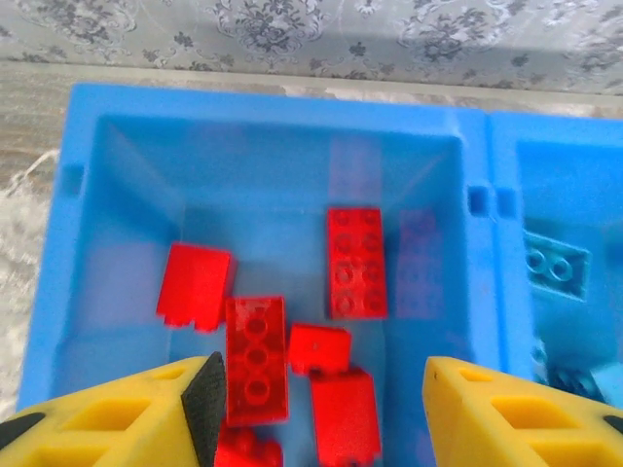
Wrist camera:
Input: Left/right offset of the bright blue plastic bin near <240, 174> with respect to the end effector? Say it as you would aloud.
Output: Left four centimetres
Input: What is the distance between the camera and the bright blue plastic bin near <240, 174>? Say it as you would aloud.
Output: Nineteen centimetres
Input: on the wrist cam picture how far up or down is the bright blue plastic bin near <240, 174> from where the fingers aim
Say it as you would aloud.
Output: Up two centimetres
